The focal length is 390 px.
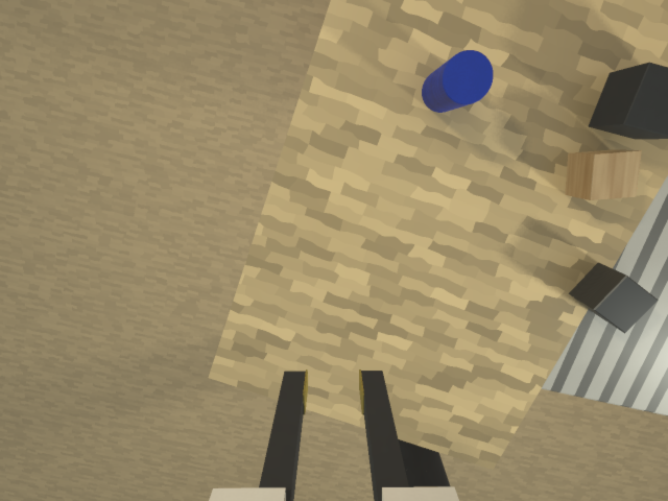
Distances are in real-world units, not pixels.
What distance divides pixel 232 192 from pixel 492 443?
1.000 meters

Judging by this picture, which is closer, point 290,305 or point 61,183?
point 290,305

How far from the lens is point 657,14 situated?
0.248 meters

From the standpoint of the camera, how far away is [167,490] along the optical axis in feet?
4.804

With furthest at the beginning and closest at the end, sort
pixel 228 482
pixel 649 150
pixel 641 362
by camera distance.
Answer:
pixel 228 482, pixel 641 362, pixel 649 150

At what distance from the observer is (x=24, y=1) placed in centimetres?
103.5

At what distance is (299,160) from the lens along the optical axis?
0.902 feet

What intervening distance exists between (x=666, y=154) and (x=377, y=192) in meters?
0.204

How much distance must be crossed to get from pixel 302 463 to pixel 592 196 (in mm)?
1463

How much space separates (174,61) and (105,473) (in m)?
1.471

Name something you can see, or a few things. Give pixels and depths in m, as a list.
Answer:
- cube (602, 174): 0.247 m
- block (635, 102): 0.230 m
- cylinder (458, 81): 0.209 m

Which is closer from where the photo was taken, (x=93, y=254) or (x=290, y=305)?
(x=290, y=305)

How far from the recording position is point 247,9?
1034 mm

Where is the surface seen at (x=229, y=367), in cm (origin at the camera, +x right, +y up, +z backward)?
(-8.7, -9.7, -32.0)

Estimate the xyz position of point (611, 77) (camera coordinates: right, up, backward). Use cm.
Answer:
(18.3, 11.4, -25.4)

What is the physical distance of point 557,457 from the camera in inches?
55.37

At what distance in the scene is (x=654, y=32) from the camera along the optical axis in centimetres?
25.1

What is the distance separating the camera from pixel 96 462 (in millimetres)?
1434
